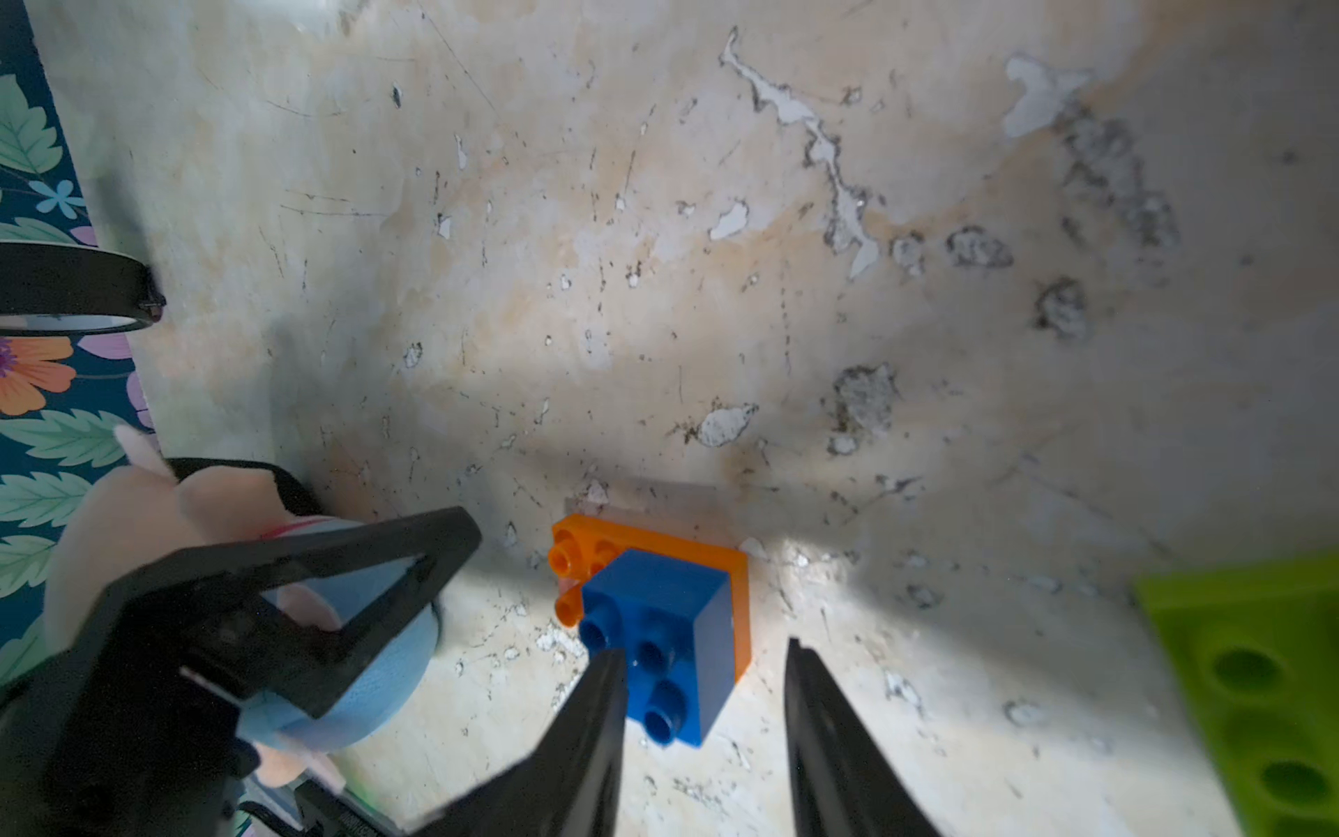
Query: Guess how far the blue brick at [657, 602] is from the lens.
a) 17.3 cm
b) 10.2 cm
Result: b
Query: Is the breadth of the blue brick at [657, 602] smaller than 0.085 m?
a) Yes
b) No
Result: a
